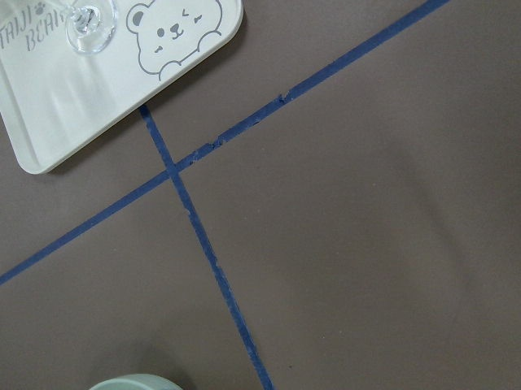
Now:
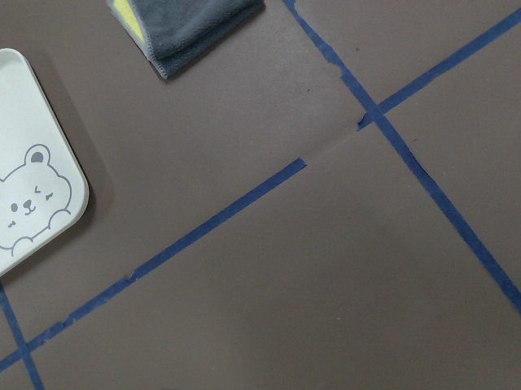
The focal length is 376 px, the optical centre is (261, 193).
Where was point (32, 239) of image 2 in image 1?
[180, 62]
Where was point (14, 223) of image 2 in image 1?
[161, 48]
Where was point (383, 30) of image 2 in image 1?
out of view
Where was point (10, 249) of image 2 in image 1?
[158, 74]
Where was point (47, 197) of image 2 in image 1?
[196, 20]
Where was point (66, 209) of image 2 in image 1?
[216, 30]
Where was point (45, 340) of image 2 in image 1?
[194, 160]
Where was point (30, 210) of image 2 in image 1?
[178, 34]
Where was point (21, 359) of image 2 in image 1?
[170, 178]
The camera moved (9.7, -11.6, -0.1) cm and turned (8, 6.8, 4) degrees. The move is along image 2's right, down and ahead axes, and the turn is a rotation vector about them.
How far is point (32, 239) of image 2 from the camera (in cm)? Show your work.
In image 1: (180, 62)
Lens distortion: small
With the camera's turn undone = (180, 62) rotated by (-8, -6.8, -4) degrees = (129, 123)
Shift in y = 123 − 239 = -116 px
Pixels from centre = 123 − 193 = -70 px
Depth = (focal length × move down − pixels from centre × move ahead) / shift = (376 × (-11.6) − (-70) × (-0.1)) / (-116) = (-4361.6 − 7) / (-116) = -4368.6 / (-116) = 37.7 cm
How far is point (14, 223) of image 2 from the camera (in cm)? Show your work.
In image 1: (161, 48)
Lens distortion: small
With the camera's turn undone = (161, 48) rotated by (-8, -6.8, -4) degrees = (109, 110)
Shift in y = 110 − 223 = -113 px
Pixels from centre = 110 − 193 = -83 px
Depth = (focal length × move down − pixels from centre × move ahead) / shift = (376 × (-11.6) − (-83) × (-0.1)) / (-113) = (-4361.6 − 8.3) / (-113) = -4369.9 / (-113) = 38.7 cm
